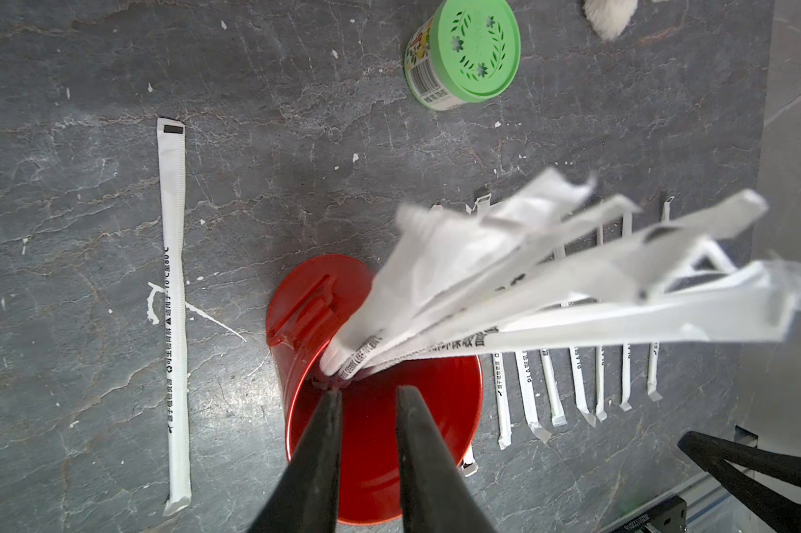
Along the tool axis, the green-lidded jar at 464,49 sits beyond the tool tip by 18.0 centimeters.
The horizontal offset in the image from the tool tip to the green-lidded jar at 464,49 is 6.2 centimeters right.
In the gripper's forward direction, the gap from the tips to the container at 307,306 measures 6.3 centimeters.
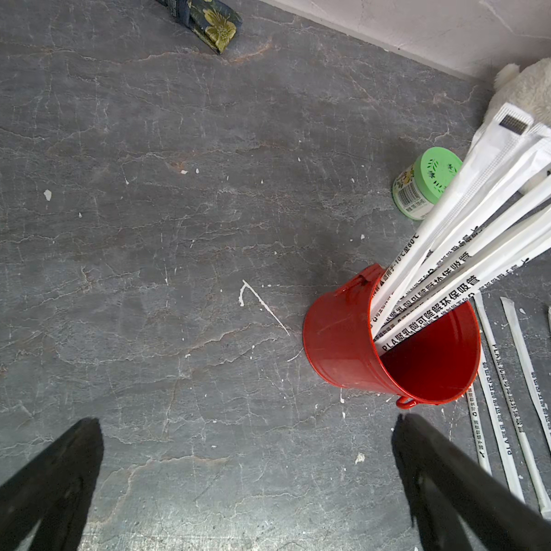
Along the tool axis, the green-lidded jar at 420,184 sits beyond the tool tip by 28.5 centimeters.
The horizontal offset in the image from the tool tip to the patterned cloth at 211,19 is 4.4 centimeters left.
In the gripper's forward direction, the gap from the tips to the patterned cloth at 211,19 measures 38.0 centimeters.
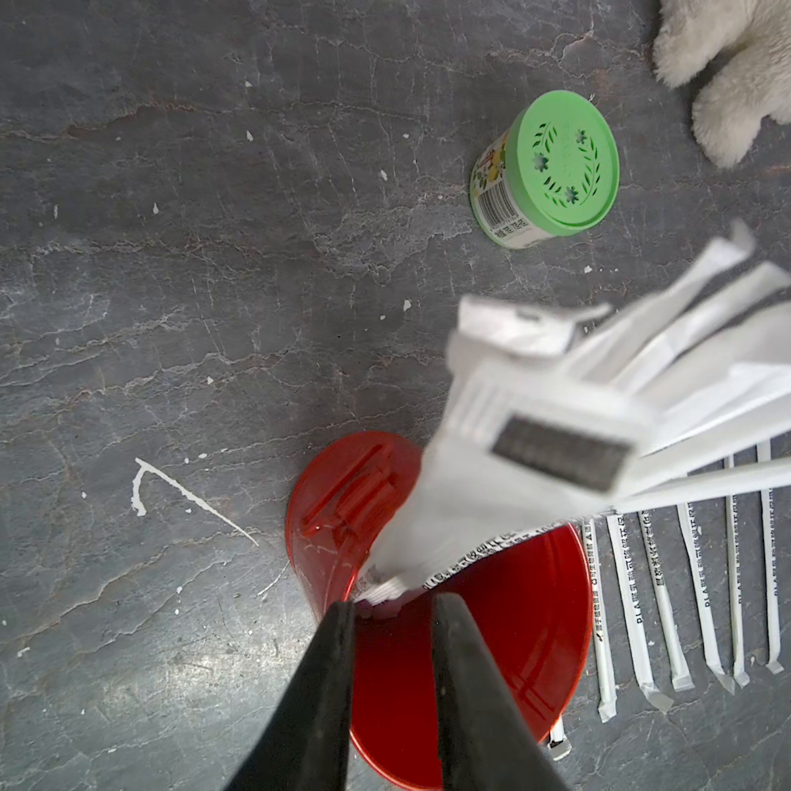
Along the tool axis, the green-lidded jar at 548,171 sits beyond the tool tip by 18.7 centimeters.
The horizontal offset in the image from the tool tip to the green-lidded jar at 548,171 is 7.9 centimeters right.
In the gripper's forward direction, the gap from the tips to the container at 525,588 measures 6.2 centimeters.
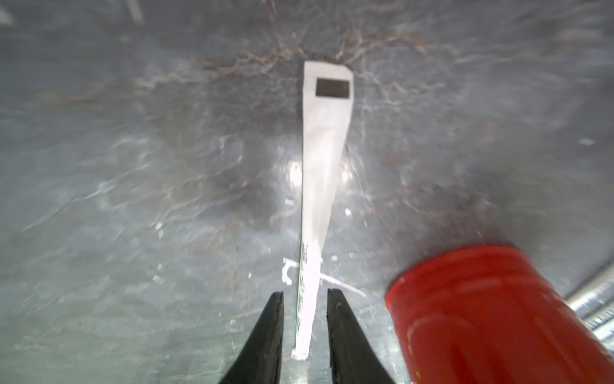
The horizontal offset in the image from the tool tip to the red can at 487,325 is 8.1 centimeters right.
